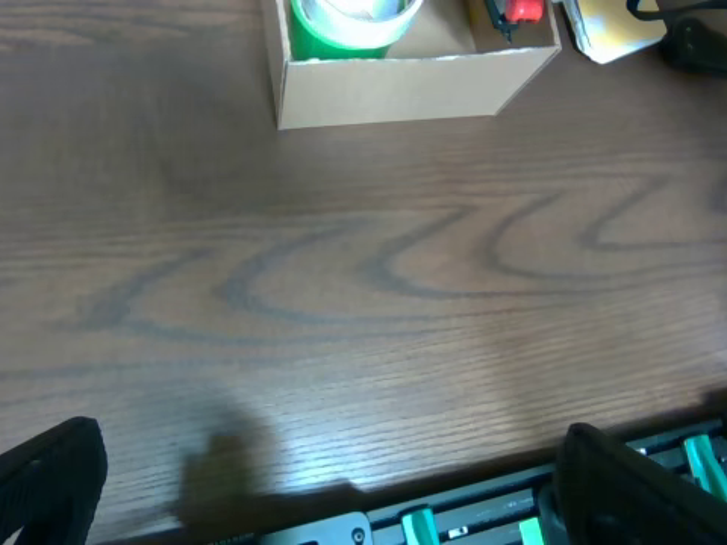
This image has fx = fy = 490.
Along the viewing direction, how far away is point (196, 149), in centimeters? 37.7 centimetres.
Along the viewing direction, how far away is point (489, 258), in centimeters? 41.4 centimetres.
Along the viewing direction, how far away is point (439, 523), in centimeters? 34.9 centimetres.
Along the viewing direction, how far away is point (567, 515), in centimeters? 9.3 centimetres.
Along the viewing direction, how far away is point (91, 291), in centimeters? 34.3 centimetres.
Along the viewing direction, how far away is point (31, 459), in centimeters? 7.1 centimetres.
